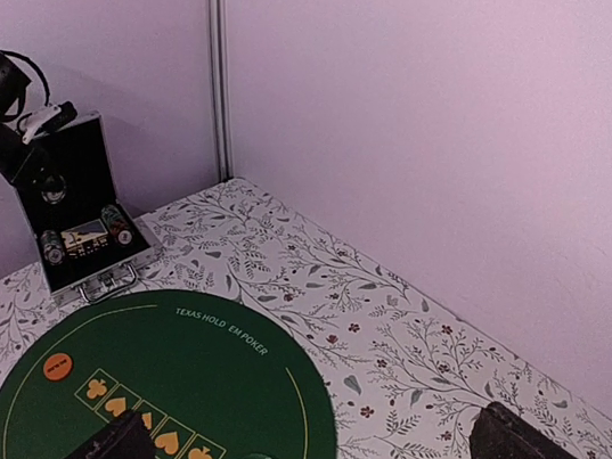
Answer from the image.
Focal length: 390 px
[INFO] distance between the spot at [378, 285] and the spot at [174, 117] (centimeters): 56.4
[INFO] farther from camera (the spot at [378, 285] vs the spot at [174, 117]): spot at [174, 117]
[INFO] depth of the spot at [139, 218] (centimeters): 78.4
